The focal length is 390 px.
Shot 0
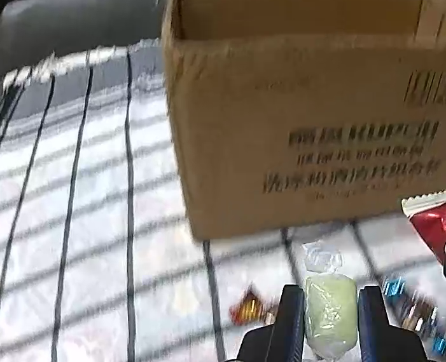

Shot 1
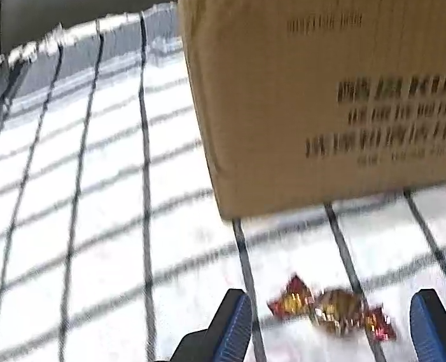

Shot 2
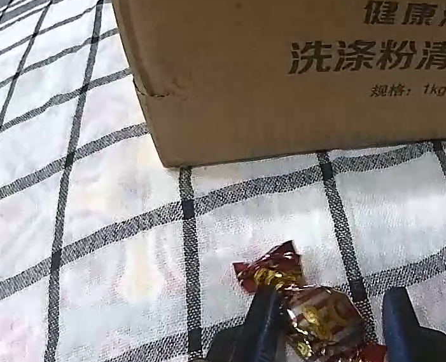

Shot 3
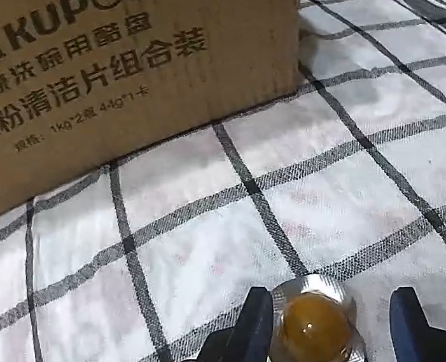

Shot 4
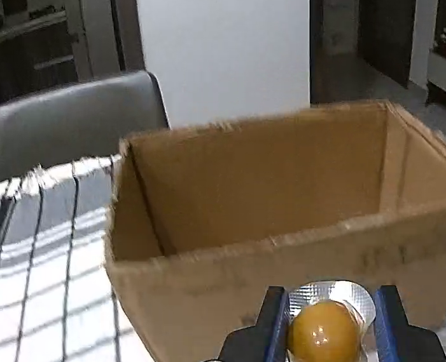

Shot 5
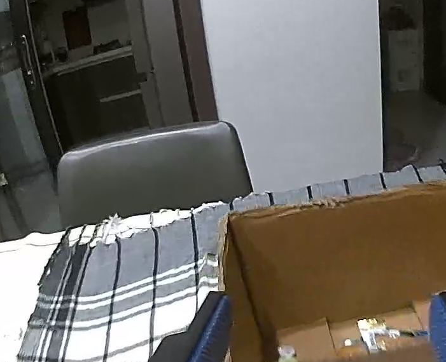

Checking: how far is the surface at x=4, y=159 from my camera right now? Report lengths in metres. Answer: 1.582
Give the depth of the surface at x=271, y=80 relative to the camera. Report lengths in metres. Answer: 1.309
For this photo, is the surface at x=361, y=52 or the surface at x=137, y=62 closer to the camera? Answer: surface at x=361, y=52
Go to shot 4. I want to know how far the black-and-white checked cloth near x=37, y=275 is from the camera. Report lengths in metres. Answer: 0.423
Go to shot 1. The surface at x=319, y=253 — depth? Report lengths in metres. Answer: 0.217
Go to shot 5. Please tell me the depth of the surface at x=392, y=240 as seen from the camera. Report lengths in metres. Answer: 0.307
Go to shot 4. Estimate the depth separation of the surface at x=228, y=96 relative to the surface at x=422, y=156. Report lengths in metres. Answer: 1.146
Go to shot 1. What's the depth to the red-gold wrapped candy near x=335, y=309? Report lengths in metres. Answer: 0.175
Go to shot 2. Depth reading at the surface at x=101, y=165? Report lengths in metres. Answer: 0.176
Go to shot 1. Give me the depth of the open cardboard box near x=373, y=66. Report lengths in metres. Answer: 0.165
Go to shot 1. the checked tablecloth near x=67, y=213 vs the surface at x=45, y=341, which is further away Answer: checked tablecloth near x=67, y=213
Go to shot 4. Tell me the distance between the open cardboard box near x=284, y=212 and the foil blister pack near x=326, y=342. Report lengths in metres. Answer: 0.258
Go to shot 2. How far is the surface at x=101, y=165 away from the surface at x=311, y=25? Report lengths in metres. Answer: 0.113
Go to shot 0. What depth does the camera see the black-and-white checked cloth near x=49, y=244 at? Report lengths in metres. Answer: 0.302
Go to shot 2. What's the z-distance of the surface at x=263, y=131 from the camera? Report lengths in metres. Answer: 0.148
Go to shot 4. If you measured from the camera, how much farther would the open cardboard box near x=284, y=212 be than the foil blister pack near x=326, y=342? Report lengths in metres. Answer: 0.255
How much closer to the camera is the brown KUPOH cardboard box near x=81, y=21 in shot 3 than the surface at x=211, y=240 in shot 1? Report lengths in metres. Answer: 0.096
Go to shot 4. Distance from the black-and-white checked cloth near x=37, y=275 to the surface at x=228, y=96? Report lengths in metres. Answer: 1.111
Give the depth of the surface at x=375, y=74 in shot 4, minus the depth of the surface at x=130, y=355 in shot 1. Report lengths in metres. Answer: 2.692
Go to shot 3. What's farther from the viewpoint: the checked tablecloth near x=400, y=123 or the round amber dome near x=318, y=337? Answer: checked tablecloth
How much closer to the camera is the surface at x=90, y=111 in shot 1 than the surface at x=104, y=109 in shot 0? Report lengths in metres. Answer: 0.084
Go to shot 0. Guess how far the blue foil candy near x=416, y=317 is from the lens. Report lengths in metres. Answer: 0.210
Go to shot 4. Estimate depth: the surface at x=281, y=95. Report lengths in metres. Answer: 1.446
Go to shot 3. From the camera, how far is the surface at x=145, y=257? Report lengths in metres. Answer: 0.164
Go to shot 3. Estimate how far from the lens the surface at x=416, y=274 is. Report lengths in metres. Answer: 0.132
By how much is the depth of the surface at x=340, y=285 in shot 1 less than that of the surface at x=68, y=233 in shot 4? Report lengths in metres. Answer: 0.281
